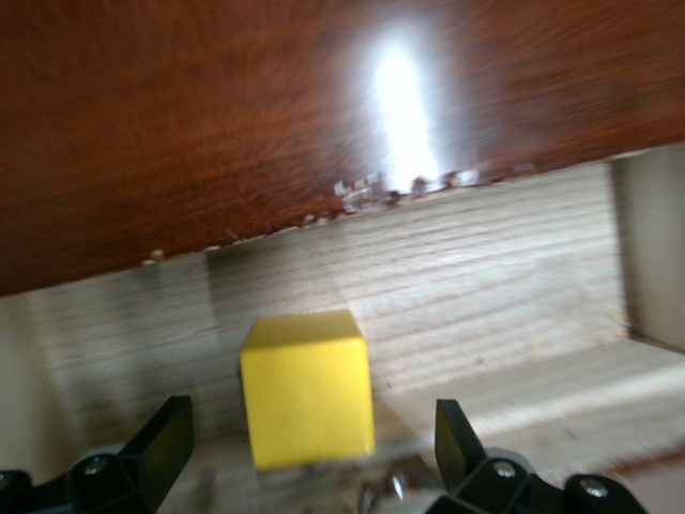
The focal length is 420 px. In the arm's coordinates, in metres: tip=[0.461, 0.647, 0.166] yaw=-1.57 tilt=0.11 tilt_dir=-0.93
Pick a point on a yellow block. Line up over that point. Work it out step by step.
Yellow block: pixel (303, 363)
Where the gripper would land: (317, 409)
Error right in the image ~ -0.006 m
Error up in the image ~ 0.022 m
Image right, in the arm's axes = (cos(yaw), sin(yaw)) = (cos(-1.57), sin(-1.57)) = (0.001, -1.000)
Image up, in the arm's axes = (-sin(yaw), cos(yaw)) = (1.000, 0.001)
Move = error right * image right + error up * image up = -0.006 * (0.001, -1.000) + 0.022 * (1.000, 0.001) = (0.022, 0.006) m
New position = tip + move = (0.461, 0.647) + (0.022, 0.006) = (0.483, 0.653) m
Length of the move = sqrt(0.022**2 + 0.006**2) = 0.023 m
Lined up before moving (within 0.02 m)? 0.023 >= 0.02, so no
